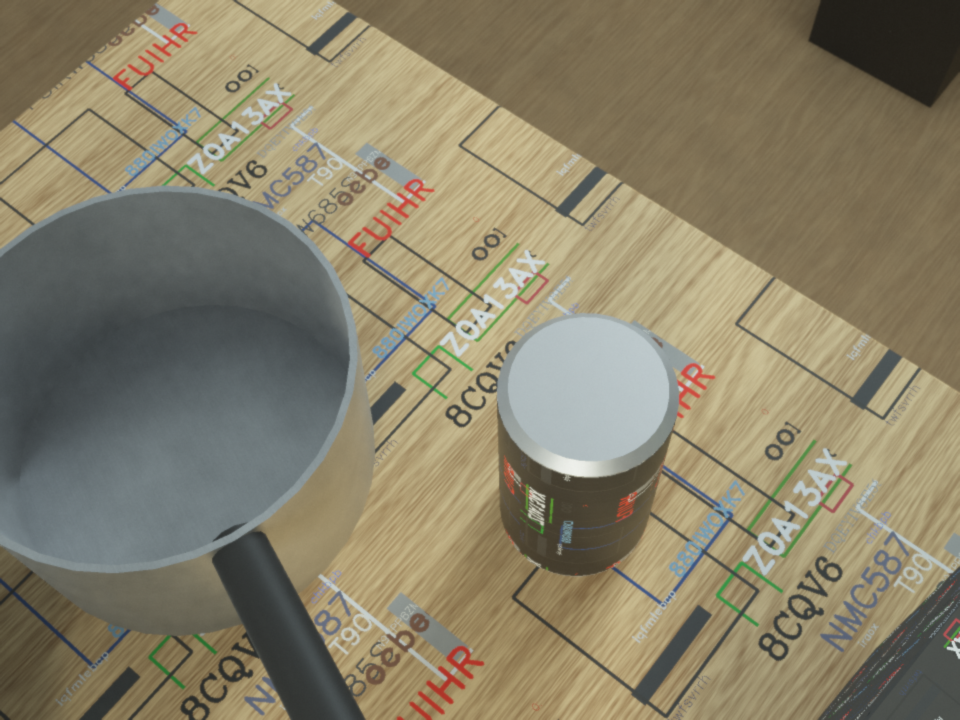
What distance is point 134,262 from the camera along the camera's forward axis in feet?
1.842

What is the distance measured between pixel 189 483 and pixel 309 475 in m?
0.120

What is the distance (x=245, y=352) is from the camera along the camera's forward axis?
0.589m

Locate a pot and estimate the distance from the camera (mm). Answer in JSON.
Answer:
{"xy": [184, 422], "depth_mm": 572}

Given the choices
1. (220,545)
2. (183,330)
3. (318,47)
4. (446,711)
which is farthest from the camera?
(318,47)

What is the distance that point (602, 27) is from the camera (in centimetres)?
187.4

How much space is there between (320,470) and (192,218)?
0.141 metres

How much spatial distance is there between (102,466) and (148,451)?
0.021m

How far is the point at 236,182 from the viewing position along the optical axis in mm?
640

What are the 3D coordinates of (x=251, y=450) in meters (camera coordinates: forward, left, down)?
(0.565, 0.105, 0.041)

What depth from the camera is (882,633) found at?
1.717ft

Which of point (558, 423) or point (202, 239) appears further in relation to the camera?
point (202, 239)

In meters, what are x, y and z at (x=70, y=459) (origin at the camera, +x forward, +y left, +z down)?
(0.565, 0.187, 0.046)

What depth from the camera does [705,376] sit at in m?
0.581

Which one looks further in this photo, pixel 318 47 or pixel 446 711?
pixel 318 47

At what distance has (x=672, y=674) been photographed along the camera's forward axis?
51.7 centimetres

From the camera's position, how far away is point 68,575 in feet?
1.497

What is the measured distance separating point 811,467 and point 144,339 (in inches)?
12.54
